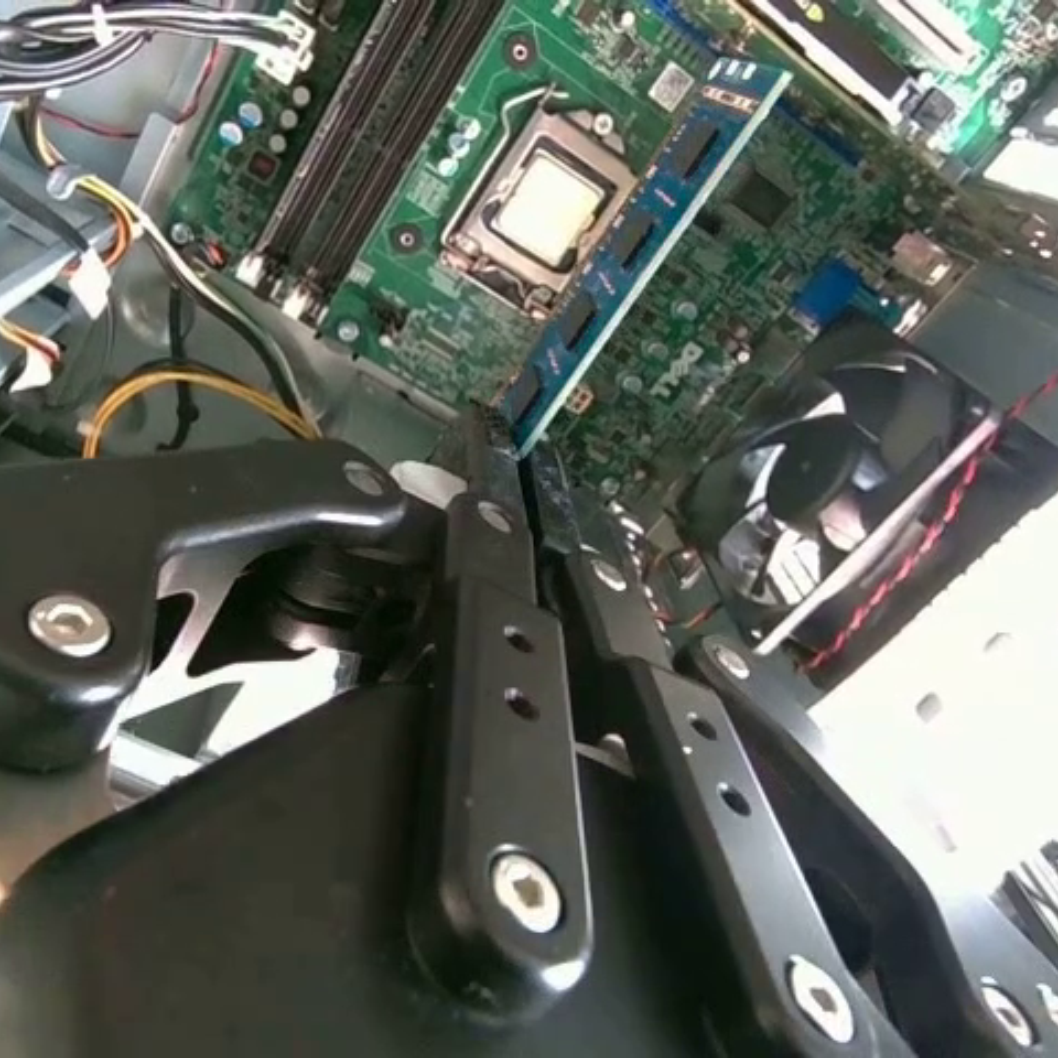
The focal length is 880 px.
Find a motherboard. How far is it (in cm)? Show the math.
Location: (426, 197)
Endpoints: (199, 249), (1008, 249)
Size in the image = 1008 - 199 = 809 px
Physical size: about 28.0 cm
Distance from the camera = focal length * physical size / size in the image = 880 * 28.0 / 809 = 30.5 cm
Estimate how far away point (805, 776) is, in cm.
10.3
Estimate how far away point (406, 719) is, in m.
0.09
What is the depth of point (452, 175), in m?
0.32
